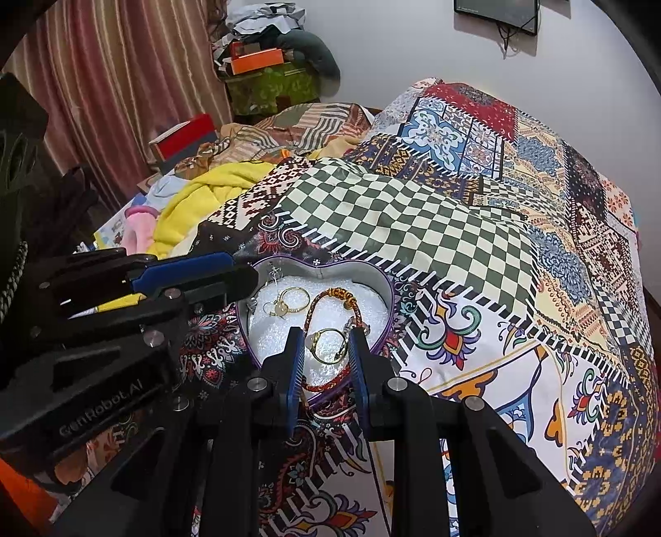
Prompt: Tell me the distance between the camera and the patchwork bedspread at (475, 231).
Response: That's 0.190 m.

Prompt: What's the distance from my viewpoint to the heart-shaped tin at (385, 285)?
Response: It's roughly 0.158 m from the lens.

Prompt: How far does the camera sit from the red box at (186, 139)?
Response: The red box at (186, 139) sits about 0.844 m away.

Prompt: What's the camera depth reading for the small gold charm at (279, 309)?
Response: I'd say 0.164 m.

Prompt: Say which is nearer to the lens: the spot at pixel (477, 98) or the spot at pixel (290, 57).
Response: The spot at pixel (477, 98), I think.

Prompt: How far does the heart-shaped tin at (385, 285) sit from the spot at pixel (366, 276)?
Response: I'd say 0.015 m.

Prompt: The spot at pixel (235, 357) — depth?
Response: The depth is 0.165 m.

